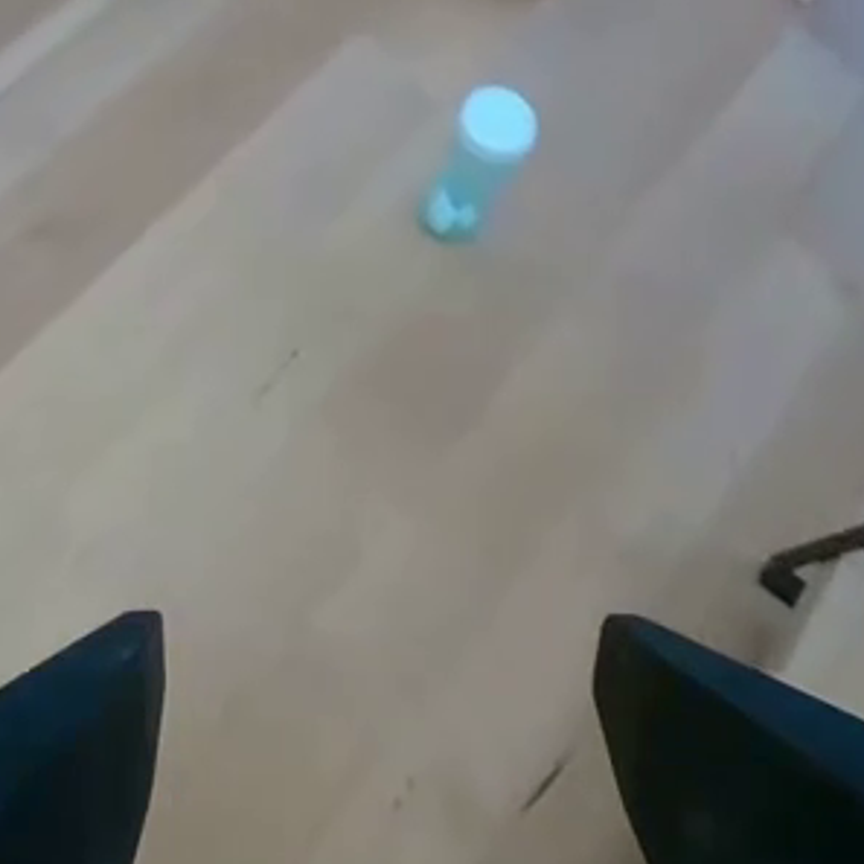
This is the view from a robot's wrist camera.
[request] need width of the round white cap located at (496,114)
(in centimetres) No need to be exact. Spell it out.
[reply] three centimetres
